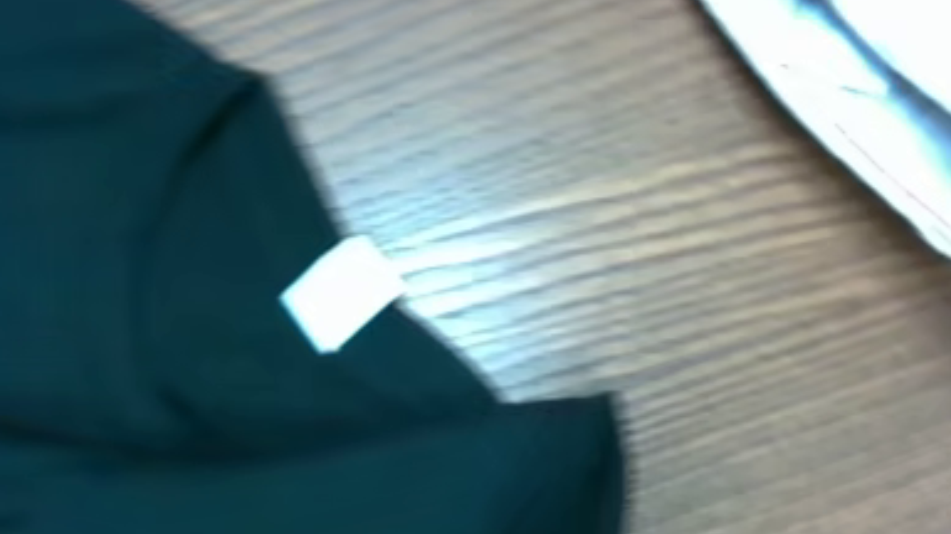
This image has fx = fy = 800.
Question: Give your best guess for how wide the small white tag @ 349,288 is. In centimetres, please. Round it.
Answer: 3 cm

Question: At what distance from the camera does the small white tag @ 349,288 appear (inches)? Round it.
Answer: 12 in

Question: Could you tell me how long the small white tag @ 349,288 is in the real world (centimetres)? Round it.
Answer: 4 cm

